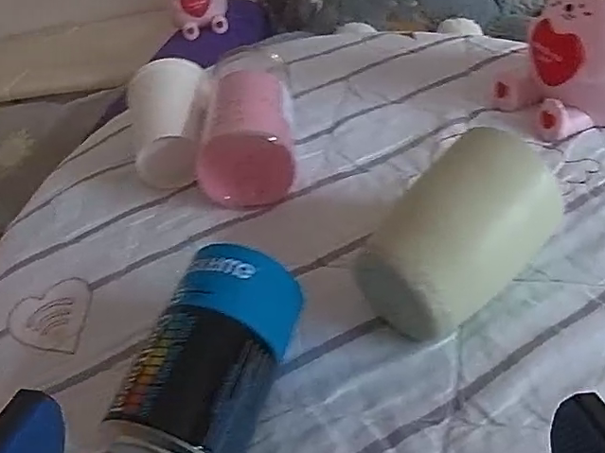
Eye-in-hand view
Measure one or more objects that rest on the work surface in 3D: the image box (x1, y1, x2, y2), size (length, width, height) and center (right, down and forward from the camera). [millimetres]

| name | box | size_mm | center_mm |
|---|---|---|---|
| white cup | [354, 127, 564, 341] | [104, 59, 71] | [82, 10, 292] |

